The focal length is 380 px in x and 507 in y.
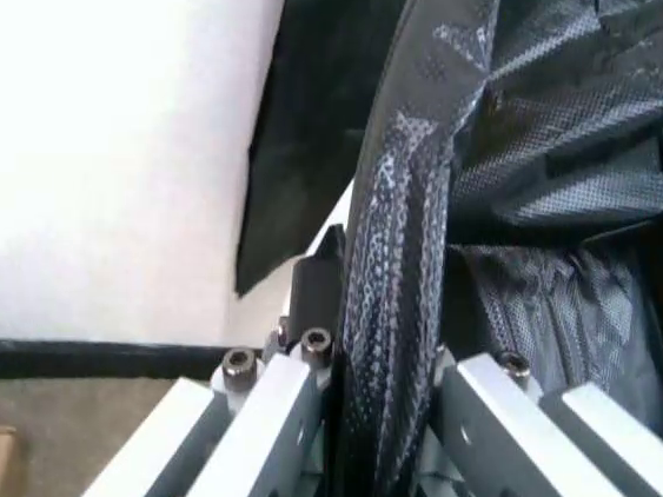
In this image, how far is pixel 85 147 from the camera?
30.6cm

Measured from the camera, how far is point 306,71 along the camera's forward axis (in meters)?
0.28

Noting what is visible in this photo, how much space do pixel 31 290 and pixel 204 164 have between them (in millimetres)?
209

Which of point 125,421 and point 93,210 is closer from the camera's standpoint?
point 93,210

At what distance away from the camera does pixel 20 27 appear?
251 mm

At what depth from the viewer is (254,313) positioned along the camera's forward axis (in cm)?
47.5

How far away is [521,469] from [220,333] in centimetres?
45.0

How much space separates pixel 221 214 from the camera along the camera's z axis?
1.251 ft

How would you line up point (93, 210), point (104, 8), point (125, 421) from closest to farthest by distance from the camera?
1. point (104, 8)
2. point (93, 210)
3. point (125, 421)

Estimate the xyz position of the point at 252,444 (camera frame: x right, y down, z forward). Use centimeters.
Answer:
(-1.4, 2.5, 6.5)

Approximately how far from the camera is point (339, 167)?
1.244ft

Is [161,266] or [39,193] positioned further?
[161,266]

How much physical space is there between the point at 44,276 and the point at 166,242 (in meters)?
0.12

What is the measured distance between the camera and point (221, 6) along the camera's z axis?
27.7 centimetres

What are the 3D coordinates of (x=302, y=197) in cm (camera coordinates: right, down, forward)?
(-2.8, -3.6, 36.5)

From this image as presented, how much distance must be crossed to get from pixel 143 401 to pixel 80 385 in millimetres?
75

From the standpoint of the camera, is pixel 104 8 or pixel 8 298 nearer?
pixel 104 8

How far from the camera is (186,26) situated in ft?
0.91

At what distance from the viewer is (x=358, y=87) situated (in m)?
0.33

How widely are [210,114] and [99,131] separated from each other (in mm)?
89

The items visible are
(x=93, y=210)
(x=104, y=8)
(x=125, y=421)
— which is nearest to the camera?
(x=104, y=8)

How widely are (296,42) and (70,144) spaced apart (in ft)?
0.65

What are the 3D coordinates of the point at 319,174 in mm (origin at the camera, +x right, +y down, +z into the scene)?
(-11, -52, 365)
